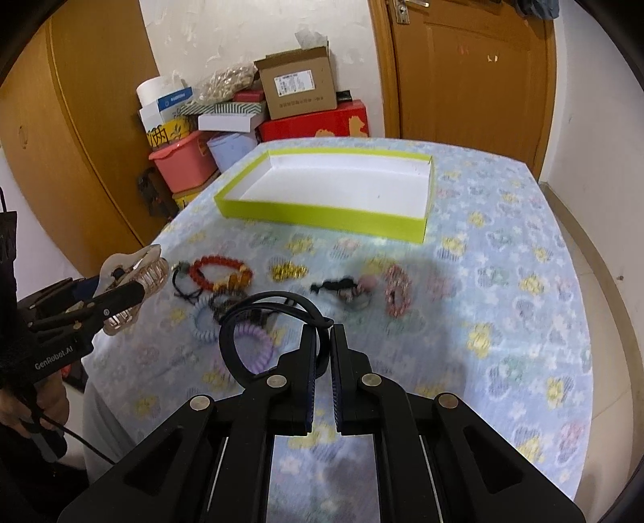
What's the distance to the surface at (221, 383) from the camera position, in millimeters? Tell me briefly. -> Approximately 176 mm.
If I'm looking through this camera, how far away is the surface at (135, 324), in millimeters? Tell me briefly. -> It's 232 mm away.
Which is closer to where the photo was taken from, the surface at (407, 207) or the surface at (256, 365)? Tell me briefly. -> The nearer one is the surface at (256, 365).
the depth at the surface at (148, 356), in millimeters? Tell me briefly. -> The depth is 201 mm.
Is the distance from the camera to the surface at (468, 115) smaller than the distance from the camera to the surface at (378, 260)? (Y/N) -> N
